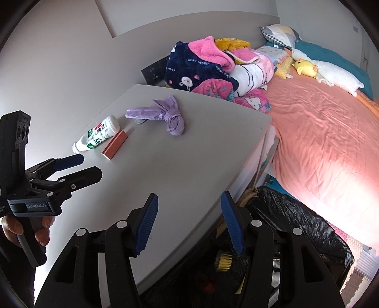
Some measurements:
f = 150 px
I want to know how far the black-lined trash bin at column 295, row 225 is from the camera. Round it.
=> 20 centimeters.
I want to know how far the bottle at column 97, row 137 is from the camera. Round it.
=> 28 centimeters.
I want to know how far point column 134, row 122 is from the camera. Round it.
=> 32 centimeters.
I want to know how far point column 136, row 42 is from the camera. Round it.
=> 38 centimeters.
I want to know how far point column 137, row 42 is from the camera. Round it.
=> 39 centimeters.
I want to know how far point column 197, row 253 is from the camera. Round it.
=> 23 centimeters.
